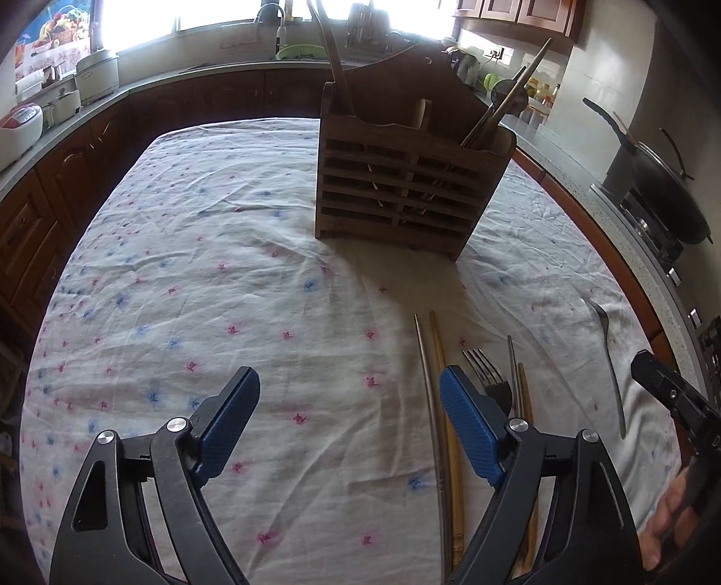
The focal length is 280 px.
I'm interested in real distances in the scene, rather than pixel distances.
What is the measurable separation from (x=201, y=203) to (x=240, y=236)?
81mm

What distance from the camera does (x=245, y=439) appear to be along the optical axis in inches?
5.52

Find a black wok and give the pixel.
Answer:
(666, 189)

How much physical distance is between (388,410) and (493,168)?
193 mm

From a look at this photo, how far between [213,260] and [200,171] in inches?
7.12

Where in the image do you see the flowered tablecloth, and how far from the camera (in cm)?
(203, 270), 21.0 cm

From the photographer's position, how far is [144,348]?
16.0 cm

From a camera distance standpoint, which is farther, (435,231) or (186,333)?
(435,231)

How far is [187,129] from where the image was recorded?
0.395m

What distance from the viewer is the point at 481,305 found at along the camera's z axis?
0.749 feet

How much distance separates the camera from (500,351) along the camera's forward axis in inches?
7.92

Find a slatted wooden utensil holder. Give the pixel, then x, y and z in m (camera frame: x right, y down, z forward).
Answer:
(406, 180), at (0.046, -0.089, 0.200)

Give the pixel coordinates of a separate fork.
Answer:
(604, 325)

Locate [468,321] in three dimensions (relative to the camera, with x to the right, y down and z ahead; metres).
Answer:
(0.101, 0.021, 0.215)

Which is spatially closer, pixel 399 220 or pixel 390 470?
pixel 390 470

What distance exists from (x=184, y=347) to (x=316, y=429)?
0.344ft

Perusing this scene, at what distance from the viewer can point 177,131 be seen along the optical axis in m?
0.393

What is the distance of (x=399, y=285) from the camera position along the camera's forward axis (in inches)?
8.98

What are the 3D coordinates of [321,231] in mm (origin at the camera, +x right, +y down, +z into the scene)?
(-24, -59, 253)

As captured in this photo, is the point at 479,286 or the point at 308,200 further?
the point at 308,200

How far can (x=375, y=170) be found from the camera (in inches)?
7.77

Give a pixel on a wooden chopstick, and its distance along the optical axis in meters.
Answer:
[440, 354], 0.191 meters
